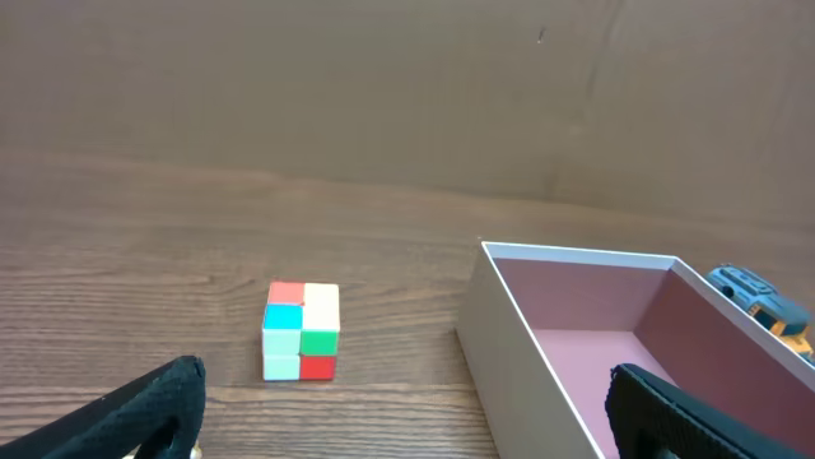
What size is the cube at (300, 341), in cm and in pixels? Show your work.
Physical size ≈ 6.7 cm
Opposite edges: (300, 283), (300, 379)
Size in the image = 379 − 283 = 96 px
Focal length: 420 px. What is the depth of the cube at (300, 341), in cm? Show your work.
Distance = focal length × physical size / size in the image = 420 × 6.7 / 96 = 29.3 cm
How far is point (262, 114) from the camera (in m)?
0.546
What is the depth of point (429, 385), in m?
0.312
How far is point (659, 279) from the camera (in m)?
0.362
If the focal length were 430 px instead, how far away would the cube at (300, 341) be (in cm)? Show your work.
Distance = focal length × physical size / size in the image = 430 × 6.7 / 96 = 30.0 cm
